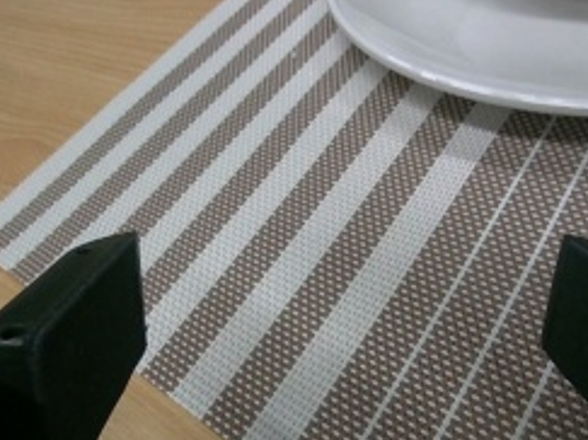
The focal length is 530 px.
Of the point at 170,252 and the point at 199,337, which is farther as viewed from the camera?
the point at 170,252

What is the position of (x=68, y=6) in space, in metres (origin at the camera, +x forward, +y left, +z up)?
(0.301, 0.128, 0.121)

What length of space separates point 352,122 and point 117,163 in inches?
3.45

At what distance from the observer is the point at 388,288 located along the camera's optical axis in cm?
13.2

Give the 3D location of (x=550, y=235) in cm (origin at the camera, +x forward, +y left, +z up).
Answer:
(13.0, -6.3, -0.4)

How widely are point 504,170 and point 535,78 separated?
0.121 feet

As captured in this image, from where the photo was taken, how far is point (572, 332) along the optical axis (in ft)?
0.284

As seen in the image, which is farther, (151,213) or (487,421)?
(151,213)

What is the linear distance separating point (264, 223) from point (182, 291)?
0.102ft

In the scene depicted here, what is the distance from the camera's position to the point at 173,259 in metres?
0.157

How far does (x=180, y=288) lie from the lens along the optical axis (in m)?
0.149

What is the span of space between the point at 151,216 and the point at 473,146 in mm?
103

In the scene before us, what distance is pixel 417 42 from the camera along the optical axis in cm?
17.8

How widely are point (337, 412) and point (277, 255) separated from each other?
0.049 m

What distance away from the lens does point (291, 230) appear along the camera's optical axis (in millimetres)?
152

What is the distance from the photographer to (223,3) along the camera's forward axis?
0.252m

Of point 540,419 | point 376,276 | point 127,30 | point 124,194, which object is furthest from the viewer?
point 127,30

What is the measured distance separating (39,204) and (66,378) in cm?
14.0

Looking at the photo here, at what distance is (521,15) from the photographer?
0.605 ft

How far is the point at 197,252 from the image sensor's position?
6.16 inches

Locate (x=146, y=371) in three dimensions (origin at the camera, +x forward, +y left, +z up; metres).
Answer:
(0.135, 0.038, -0.039)

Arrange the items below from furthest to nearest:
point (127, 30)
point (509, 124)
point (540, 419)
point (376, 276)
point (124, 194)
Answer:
point (127, 30) > point (124, 194) > point (509, 124) > point (376, 276) > point (540, 419)

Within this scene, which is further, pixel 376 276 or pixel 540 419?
pixel 376 276
